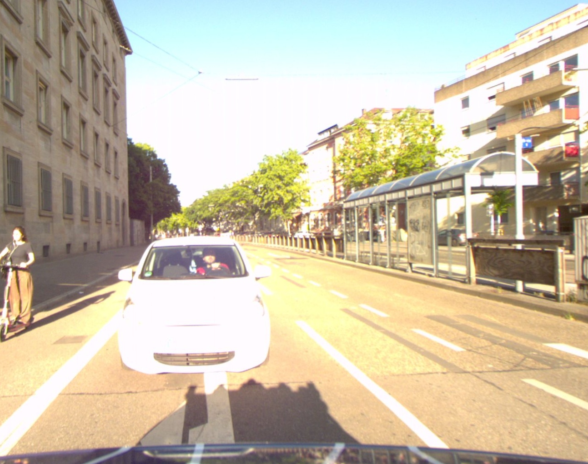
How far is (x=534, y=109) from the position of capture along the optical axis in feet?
134

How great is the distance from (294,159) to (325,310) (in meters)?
61.5

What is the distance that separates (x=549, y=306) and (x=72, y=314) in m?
9.05

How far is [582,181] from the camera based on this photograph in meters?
35.7

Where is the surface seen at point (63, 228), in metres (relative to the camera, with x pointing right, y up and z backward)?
(-12.24, 0.22, -19.83)

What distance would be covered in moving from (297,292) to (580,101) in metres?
33.5

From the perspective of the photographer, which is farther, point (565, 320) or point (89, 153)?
point (89, 153)

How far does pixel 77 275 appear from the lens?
13.8m

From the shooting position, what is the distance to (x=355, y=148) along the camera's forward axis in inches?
1928

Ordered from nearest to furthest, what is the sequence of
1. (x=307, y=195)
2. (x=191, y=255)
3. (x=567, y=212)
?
(x=191, y=255)
(x=567, y=212)
(x=307, y=195)

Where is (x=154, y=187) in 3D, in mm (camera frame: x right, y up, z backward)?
(-18488, 5806, -51414)

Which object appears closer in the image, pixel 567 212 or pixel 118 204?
pixel 118 204

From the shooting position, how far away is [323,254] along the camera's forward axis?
24744 mm

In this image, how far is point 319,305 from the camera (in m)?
9.17

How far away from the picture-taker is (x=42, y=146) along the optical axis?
17.2m

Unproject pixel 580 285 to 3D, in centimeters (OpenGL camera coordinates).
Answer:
(444, -88, -796)

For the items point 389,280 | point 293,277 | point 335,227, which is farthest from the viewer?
point 335,227

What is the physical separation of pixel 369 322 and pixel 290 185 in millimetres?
59821

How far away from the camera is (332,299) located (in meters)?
9.88

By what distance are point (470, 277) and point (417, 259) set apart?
2392mm

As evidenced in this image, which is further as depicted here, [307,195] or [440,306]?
[307,195]

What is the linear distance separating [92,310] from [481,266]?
28.6 feet

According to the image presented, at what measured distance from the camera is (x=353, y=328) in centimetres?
721
